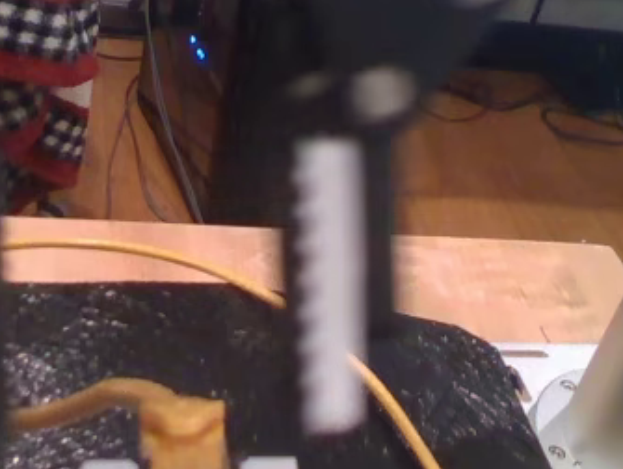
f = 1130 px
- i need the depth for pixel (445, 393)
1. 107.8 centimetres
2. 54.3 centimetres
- 2. 54.3 centimetres
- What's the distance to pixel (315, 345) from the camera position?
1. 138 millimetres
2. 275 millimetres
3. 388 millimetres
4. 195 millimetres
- 1. 138 millimetres
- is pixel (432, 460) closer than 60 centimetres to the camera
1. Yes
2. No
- 1. Yes
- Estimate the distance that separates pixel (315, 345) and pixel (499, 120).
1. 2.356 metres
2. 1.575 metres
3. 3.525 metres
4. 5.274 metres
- 1. 2.356 metres
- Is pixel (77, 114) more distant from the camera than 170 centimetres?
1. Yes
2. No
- 2. No
